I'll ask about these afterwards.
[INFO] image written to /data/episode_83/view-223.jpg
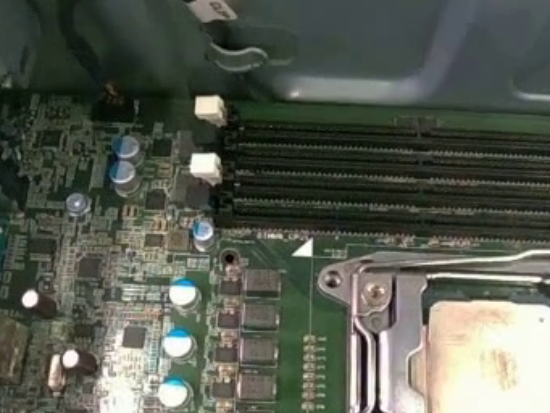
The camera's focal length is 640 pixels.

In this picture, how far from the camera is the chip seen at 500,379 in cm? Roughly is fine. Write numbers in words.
Eighteen centimetres
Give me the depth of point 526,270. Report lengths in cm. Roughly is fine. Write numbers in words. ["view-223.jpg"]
Twenty centimetres
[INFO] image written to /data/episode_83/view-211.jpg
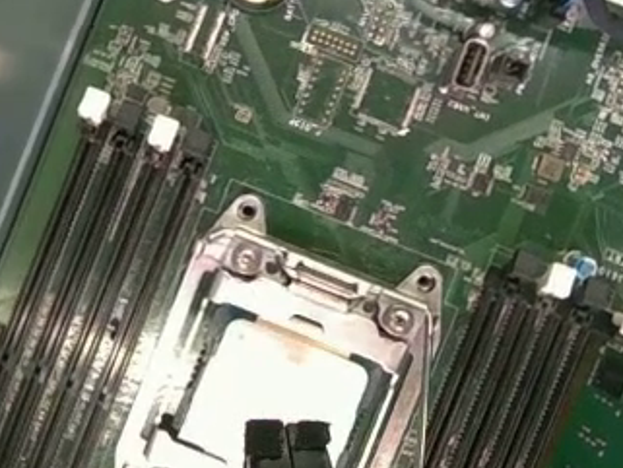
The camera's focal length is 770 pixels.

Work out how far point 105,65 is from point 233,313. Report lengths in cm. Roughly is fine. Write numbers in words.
Eight centimetres
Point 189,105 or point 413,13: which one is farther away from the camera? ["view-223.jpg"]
Point 189,105
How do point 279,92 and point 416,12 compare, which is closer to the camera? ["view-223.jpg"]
Point 416,12
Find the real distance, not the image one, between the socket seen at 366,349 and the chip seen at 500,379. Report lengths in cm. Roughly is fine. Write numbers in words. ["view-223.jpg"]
Four centimetres
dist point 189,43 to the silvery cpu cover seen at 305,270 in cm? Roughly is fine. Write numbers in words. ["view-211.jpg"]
Seven centimetres
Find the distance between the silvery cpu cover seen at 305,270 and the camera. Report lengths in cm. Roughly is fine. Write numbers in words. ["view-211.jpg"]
Twenty-two centimetres
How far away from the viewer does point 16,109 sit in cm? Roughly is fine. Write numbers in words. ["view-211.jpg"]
Nineteen centimetres
